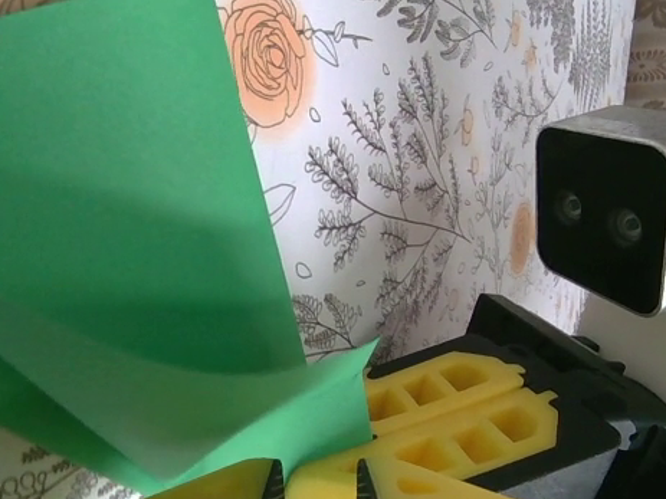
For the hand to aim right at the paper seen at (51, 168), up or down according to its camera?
up

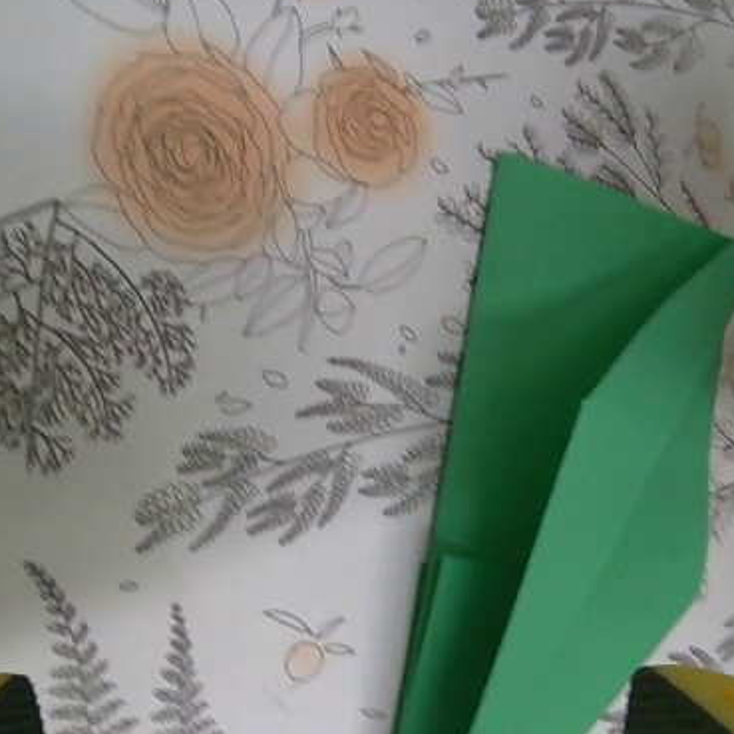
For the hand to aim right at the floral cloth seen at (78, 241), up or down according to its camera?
up

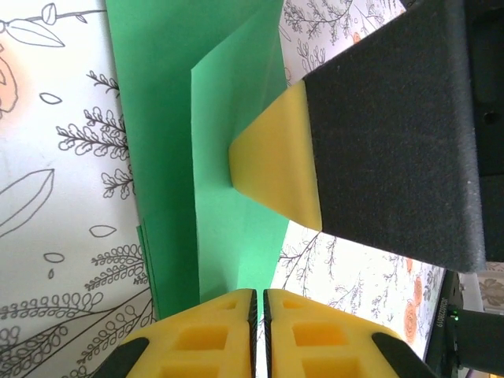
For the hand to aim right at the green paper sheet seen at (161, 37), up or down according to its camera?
up

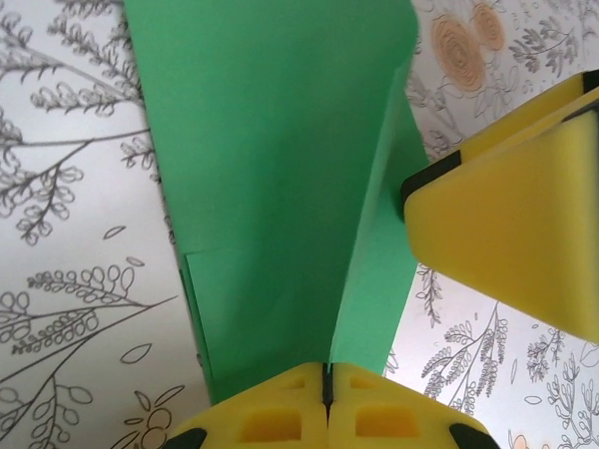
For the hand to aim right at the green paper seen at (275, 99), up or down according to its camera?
up

